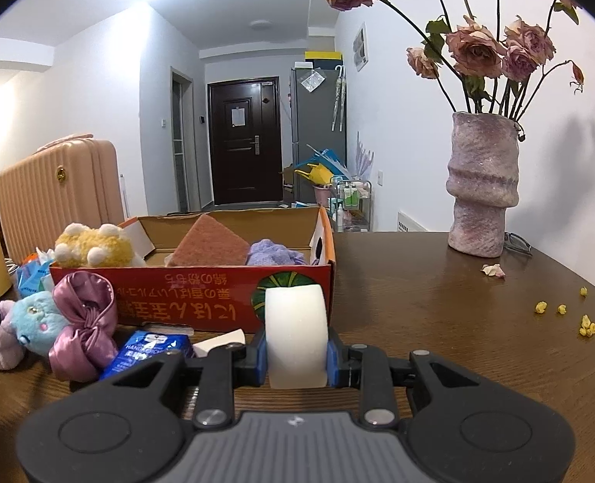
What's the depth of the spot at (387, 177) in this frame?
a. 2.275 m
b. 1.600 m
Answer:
b
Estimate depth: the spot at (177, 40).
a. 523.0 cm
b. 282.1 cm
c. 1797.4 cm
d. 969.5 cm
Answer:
b
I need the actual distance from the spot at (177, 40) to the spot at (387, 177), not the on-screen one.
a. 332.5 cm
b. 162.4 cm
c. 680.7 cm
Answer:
a
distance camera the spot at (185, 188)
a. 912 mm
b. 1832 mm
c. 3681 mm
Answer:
c
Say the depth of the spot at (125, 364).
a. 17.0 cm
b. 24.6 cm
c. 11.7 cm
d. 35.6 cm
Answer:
a
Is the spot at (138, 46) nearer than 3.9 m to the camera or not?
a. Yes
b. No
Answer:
a
